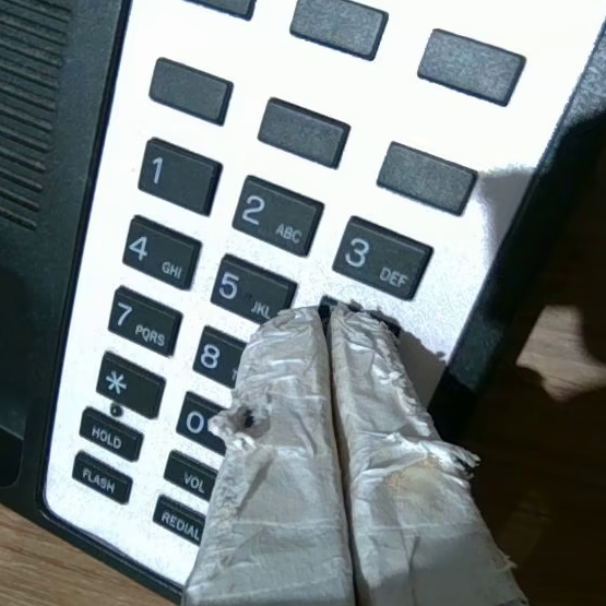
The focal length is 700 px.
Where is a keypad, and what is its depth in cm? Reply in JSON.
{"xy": [276, 214], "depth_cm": 12.6}
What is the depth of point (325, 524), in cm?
8.2
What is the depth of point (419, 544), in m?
0.08
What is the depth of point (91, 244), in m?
0.14
